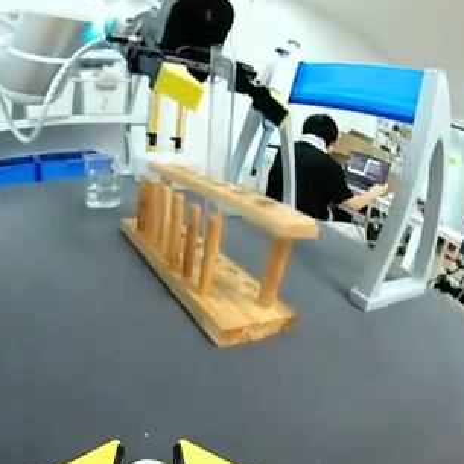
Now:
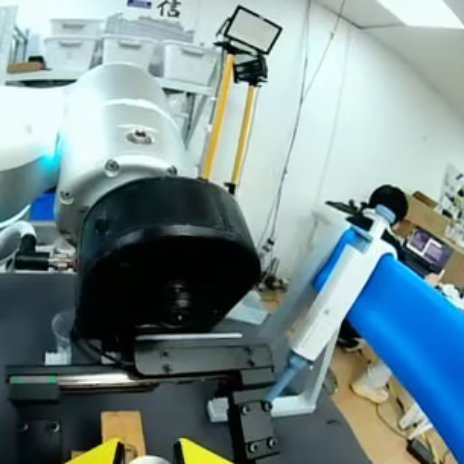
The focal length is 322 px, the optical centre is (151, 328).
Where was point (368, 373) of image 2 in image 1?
hidden
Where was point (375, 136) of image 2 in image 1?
hidden
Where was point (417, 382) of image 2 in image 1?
[341, 98]
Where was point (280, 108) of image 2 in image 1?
hidden
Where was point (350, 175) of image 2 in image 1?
hidden
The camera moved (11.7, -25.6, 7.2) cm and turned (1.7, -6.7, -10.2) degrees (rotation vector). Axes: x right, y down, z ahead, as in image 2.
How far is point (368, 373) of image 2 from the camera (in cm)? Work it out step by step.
Match in image 1: hidden, so can't triangulate
Estimated depth ≈ 156.9 cm
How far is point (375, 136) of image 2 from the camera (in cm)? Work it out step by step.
Match in image 1: hidden, so can't triangulate
Estimated depth ≈ 201.1 cm
